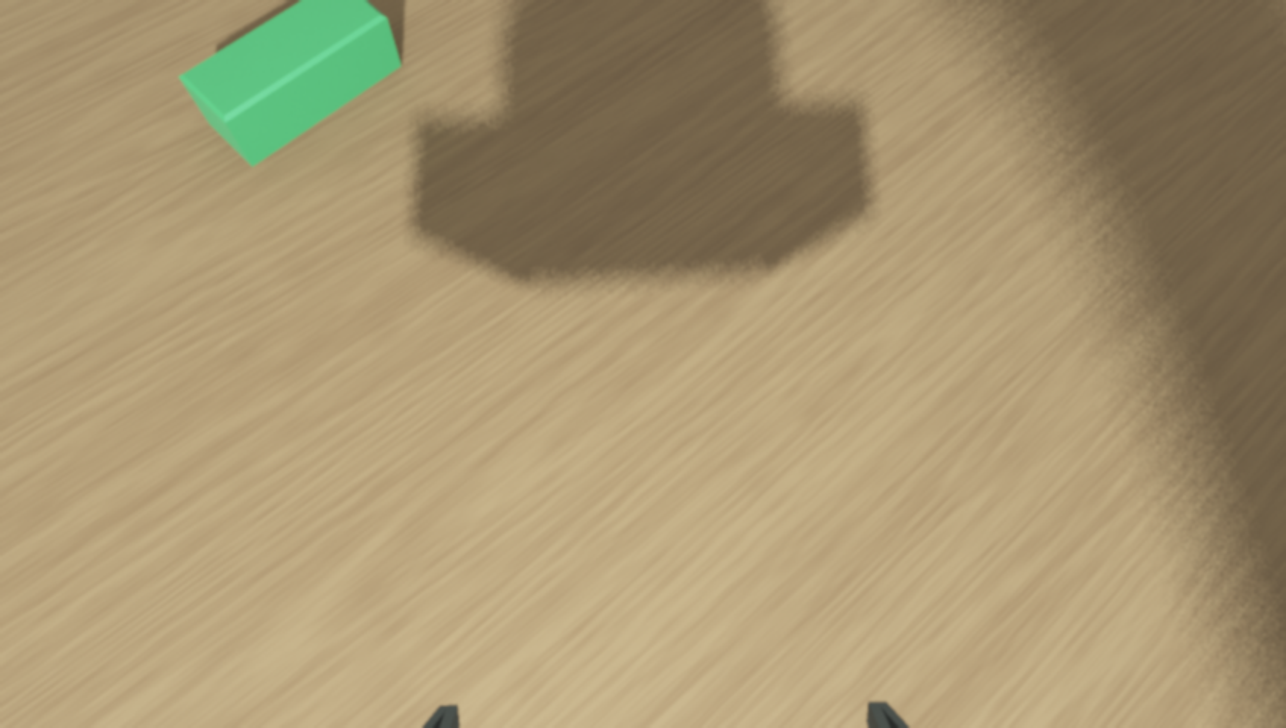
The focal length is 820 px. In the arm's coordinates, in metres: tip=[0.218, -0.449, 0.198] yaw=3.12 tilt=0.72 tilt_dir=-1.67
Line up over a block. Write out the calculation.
Block: at (291, 73)
Where the gripper would land if lowered vertically: (633, 710)
Gap right in the image ≈ -0.129 m
Gap up in the image ≈ 0.222 m
Image right, in the arm's axes = (cos(yaw), sin(yaw)) = (cos(3.12), sin(3.12)) = (-1.000, 0.022)
Image up, in the arm's axes = (-sin(yaw), cos(yaw)) = (-0.022, -1.000)
Move = gap right × image right + gap up × image up = -0.129 × (-1.000, 0.022) + 0.222 × (-0.022, -1.000) = (0.124, -0.225) m
New position = tip + move = (0.218, -0.449) + (0.124, -0.225) = (0.342, -0.674) m
Length of the move = √(0.124² + (-0.225)²) = 0.257 m
Lined up already (within 0.02 m)? 0.257 ≥ 0.02, so no
